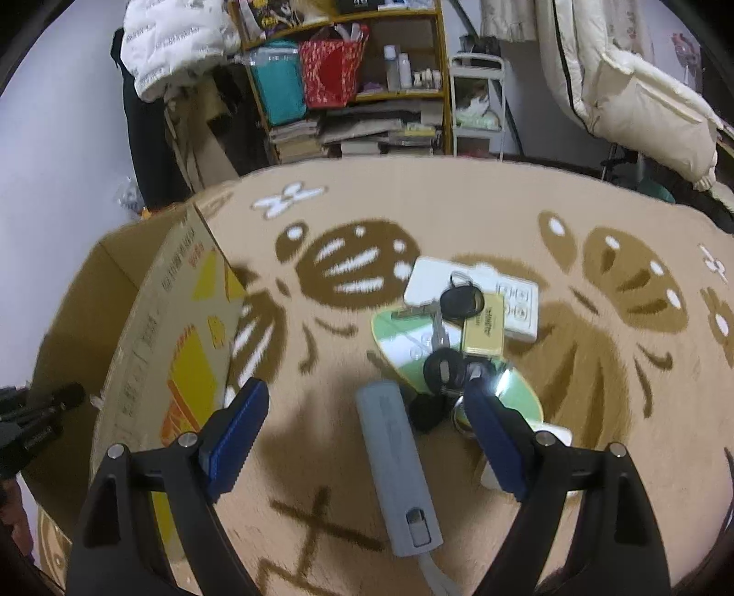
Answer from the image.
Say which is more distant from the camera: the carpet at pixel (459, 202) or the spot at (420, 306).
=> carpet at pixel (459, 202)
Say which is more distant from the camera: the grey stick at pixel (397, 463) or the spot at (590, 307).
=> spot at (590, 307)
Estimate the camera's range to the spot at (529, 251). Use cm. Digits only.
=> 24.1
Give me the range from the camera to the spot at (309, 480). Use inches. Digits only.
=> 6.1
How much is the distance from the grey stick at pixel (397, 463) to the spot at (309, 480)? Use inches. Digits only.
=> 2.4
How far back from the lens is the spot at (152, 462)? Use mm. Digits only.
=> 55
